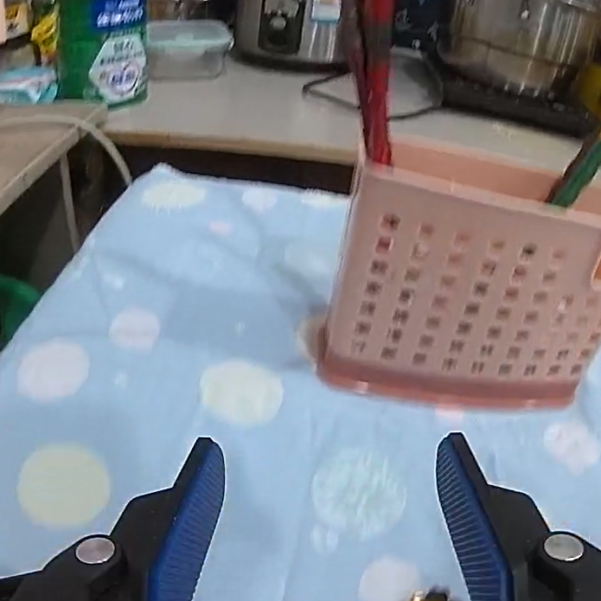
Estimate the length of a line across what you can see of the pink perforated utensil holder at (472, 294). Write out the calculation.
Physical size ≈ 15.7 cm
Edges: (460, 405), (510, 161)
Size in pixels = sqrt((510 - 460)^2 + (405 - 161)^2) = 249 px
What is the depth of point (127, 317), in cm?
34.5
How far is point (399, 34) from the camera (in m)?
1.064
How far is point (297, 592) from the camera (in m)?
0.226
